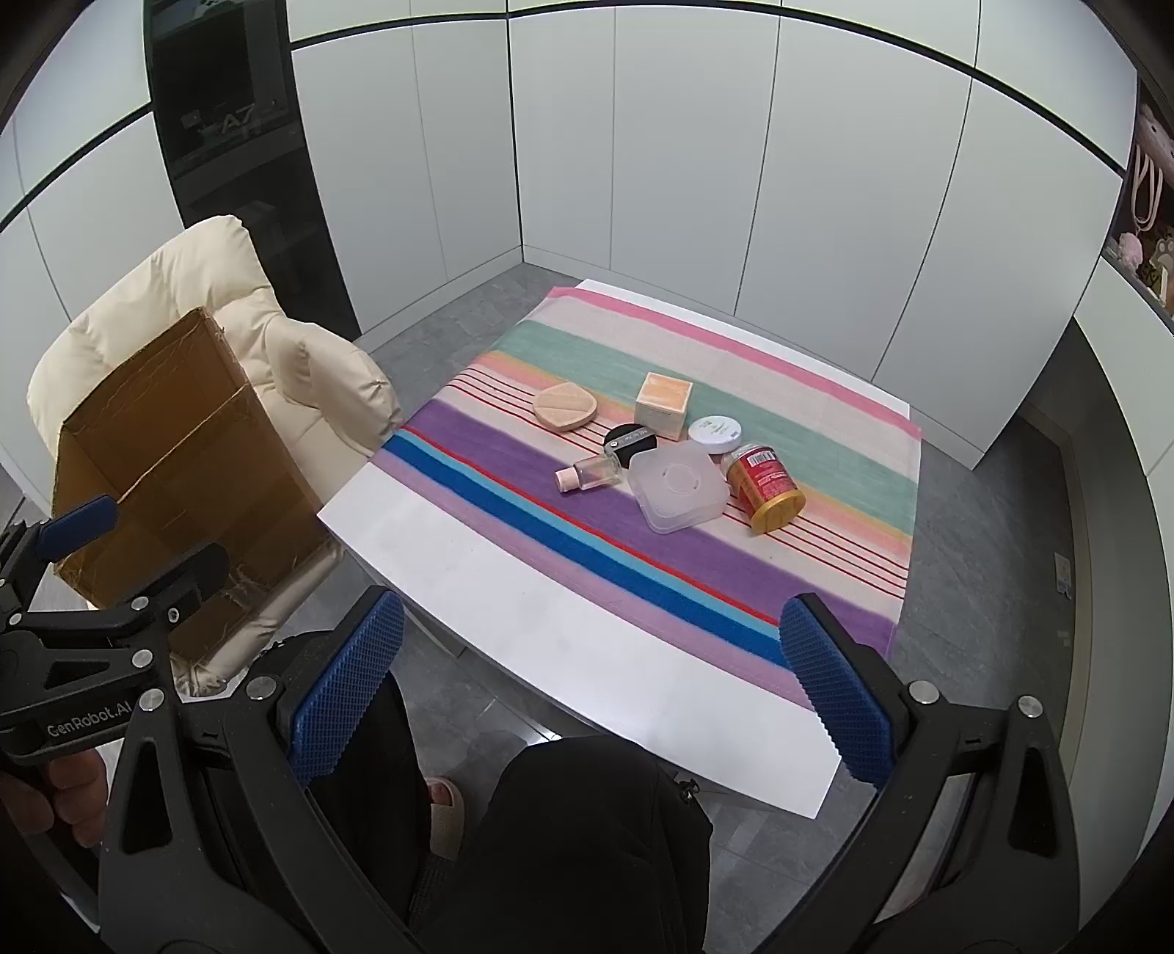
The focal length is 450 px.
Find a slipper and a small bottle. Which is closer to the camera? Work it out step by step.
Slipper: at (446, 816), depth ≈ 52.0 cm
Small bottle: at (593, 472), depth ≈ 43.4 cm
Compare the depths: 43.4 < 52.0
Answer: small bottle
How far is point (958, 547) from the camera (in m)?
0.884
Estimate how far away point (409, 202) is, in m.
1.150
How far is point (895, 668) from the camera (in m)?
0.715
